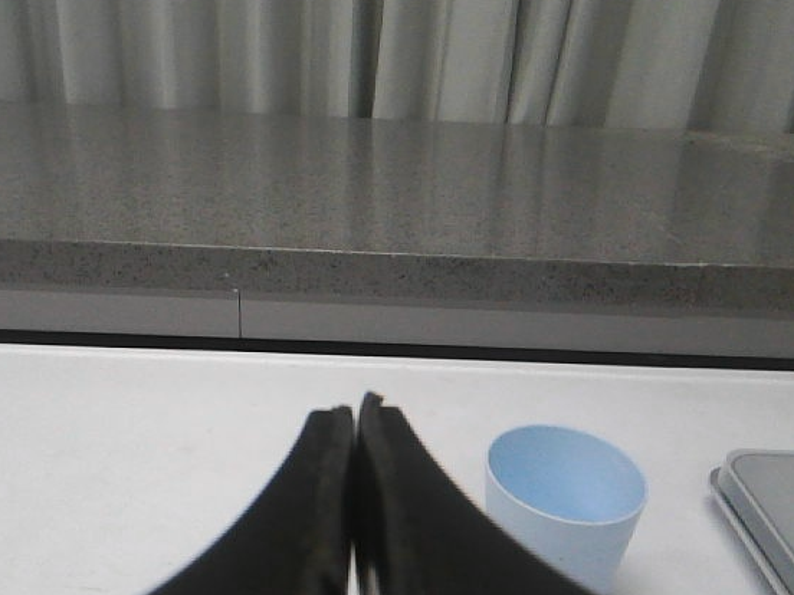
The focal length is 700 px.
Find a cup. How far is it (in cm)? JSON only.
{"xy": [564, 492], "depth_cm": 38.5}
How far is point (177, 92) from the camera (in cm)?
112.9
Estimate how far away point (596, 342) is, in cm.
61.3
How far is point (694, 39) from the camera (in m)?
1.103
